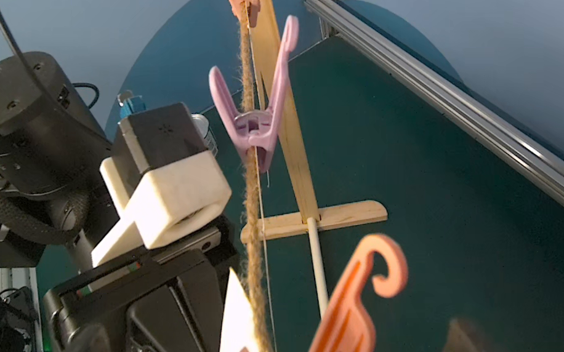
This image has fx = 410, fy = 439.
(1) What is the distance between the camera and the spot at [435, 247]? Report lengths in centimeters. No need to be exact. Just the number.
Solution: 60
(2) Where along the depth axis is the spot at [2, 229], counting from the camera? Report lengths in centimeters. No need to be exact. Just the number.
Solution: 27
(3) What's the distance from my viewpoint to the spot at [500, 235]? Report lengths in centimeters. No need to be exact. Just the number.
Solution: 59
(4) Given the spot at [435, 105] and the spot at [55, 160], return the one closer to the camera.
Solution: spot at [55, 160]
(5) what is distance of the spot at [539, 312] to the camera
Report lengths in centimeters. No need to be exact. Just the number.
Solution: 54
